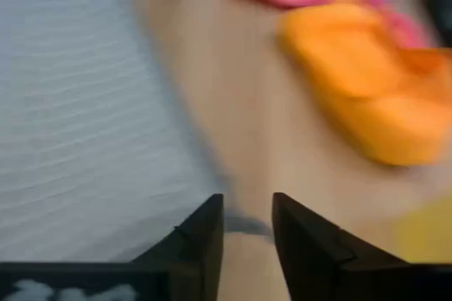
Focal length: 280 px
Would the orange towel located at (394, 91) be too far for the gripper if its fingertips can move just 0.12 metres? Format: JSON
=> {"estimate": true}
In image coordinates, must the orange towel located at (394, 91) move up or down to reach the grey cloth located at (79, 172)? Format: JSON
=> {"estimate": "down"}
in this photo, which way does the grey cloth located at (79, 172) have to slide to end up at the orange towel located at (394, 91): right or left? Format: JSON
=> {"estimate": "right"}
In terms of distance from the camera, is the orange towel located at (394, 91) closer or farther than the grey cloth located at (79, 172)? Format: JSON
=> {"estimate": "farther"}
